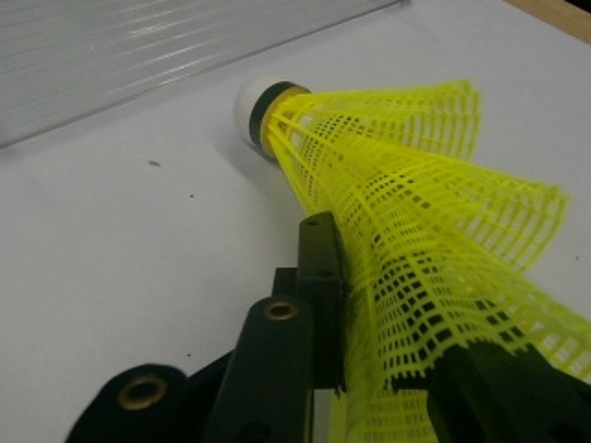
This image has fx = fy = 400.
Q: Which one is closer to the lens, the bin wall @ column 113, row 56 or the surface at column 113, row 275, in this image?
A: Closer: the surface at column 113, row 275
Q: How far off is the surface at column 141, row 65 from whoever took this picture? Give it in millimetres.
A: Its depth is about 179 mm.
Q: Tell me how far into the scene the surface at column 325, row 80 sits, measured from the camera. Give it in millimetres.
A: 185 mm, roughly.
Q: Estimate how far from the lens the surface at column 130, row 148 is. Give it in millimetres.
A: It's about 152 mm away.
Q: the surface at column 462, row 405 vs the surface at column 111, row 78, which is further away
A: The surface at column 111, row 78 is farther.
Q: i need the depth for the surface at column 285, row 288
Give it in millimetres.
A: Roughly 80 mm.
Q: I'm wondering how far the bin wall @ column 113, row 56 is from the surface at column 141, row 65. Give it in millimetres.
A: It's about 14 mm.
